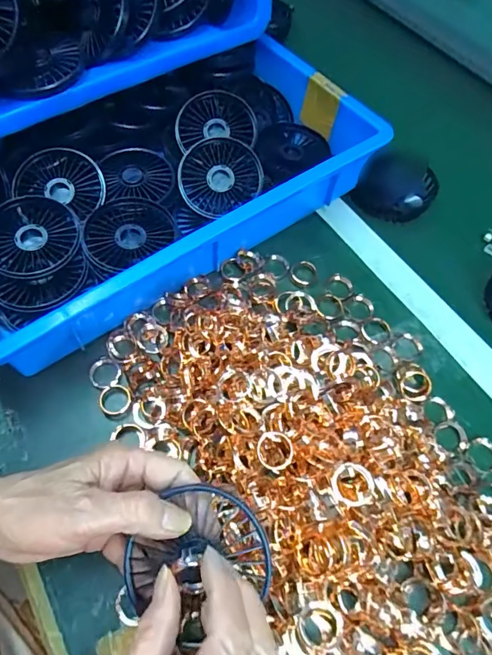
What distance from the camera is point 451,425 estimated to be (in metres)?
0.395

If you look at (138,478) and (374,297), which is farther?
(374,297)

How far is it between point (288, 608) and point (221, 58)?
0.513 metres

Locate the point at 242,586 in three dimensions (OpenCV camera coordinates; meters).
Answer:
(-0.003, 0.131, 0.235)

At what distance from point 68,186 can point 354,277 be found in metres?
0.303

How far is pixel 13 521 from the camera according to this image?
24.2cm

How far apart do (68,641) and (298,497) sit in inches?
7.34

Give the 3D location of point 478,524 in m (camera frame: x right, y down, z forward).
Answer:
(0.167, 0.142, 0.348)

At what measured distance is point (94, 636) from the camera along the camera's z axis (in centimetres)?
31.1

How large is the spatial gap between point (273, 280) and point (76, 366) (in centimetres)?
20.8

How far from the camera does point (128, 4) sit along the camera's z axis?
0.434 m

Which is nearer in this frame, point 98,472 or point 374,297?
point 98,472

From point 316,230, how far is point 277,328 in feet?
0.464

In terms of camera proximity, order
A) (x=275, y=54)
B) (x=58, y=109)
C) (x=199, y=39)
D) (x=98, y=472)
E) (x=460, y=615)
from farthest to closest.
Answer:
(x=275, y=54), (x=199, y=39), (x=58, y=109), (x=460, y=615), (x=98, y=472)

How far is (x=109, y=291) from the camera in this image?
347 mm

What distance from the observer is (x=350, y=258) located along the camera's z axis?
473 mm

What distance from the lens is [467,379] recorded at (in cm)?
41.7

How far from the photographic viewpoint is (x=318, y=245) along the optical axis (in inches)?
18.87

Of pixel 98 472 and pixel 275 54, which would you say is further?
pixel 275 54

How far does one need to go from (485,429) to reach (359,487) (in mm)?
142

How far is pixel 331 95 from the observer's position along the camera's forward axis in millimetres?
483

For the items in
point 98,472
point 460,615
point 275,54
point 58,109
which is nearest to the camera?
point 98,472

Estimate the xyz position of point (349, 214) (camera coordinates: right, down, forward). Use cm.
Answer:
(11.3, -12.9, 50.8)
